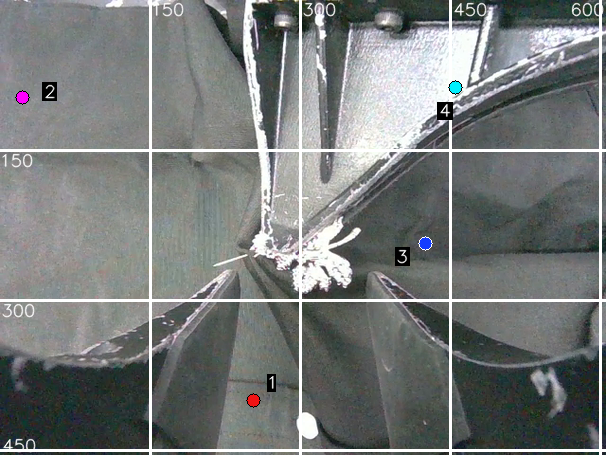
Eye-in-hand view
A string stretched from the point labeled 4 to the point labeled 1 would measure 16.0 cm.
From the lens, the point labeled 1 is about 17.9 cm away.
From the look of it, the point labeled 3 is 18.2 cm from the camera.
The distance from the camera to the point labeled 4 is 8.8 cm.
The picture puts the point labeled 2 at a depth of 20.3 cm.
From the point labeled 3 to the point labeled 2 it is 23.1 cm.
